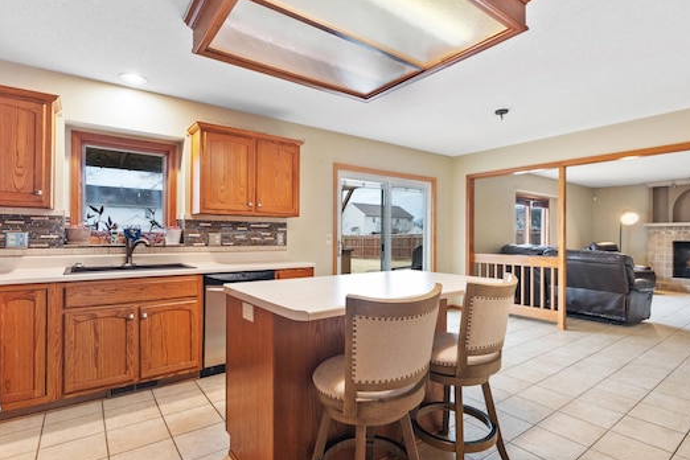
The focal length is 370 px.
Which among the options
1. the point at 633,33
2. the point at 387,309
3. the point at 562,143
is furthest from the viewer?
the point at 562,143

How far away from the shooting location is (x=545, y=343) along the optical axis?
3.92m

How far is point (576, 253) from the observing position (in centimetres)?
489

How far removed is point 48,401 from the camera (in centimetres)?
246

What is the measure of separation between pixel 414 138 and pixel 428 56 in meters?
2.46

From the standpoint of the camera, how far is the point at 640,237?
27.9 ft

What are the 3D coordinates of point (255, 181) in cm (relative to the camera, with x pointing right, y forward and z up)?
(-84, 358, 46)

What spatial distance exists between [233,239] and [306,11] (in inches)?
95.5

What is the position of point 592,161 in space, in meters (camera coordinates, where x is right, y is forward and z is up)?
(2.94, 4.28, 0.80)

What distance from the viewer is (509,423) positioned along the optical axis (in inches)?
89.0

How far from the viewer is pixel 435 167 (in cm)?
559

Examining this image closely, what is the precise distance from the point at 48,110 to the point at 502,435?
370 cm

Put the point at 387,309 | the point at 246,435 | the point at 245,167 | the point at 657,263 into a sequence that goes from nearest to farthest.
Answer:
the point at 387,309, the point at 246,435, the point at 245,167, the point at 657,263

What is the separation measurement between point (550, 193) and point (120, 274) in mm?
7138

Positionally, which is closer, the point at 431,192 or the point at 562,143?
the point at 562,143

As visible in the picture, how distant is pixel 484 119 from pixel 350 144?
1.60m

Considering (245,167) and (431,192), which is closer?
(245,167)

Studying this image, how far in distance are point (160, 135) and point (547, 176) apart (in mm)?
6439

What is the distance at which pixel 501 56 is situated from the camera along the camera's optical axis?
257cm

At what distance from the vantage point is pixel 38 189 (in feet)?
8.80

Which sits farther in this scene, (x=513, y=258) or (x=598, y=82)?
(x=513, y=258)

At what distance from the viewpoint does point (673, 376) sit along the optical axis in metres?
2.98

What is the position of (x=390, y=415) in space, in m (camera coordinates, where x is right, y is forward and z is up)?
(0.17, 1.34, -0.69)
